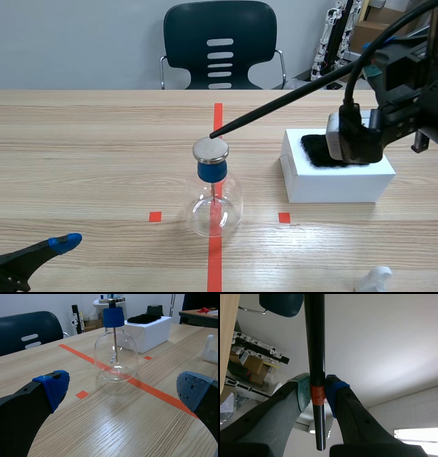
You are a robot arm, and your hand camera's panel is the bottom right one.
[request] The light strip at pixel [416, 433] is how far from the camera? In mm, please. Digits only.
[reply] 1562
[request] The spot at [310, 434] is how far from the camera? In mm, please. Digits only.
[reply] 2342
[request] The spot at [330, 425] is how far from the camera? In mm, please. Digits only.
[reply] 2526
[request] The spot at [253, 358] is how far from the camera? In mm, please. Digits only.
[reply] 2080
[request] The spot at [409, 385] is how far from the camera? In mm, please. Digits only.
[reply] 1744
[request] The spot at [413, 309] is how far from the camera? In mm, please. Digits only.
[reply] 953
